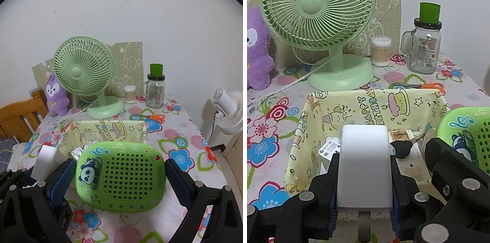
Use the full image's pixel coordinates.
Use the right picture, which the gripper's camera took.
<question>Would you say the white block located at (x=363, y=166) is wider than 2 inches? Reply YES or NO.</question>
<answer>NO</answer>
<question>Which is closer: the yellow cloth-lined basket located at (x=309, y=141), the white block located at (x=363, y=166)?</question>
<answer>The white block</answer>
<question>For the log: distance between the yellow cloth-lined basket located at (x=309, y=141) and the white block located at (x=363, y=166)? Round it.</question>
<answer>About 0.16 metres</answer>
